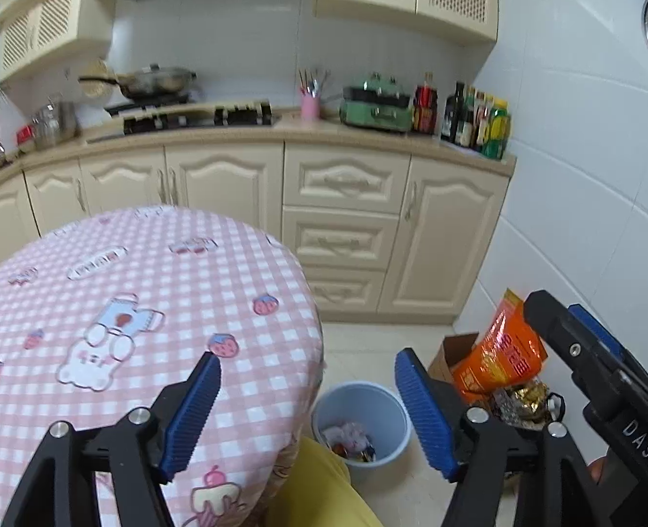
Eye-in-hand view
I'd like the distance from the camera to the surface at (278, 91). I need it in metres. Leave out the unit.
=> 1.247
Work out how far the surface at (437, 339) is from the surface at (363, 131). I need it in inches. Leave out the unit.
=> 36.7
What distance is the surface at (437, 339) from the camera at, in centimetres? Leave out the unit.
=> 126.8
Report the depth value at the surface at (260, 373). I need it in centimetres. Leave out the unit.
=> 22.9
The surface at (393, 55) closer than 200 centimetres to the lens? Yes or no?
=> yes
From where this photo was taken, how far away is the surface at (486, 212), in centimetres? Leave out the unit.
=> 101.4
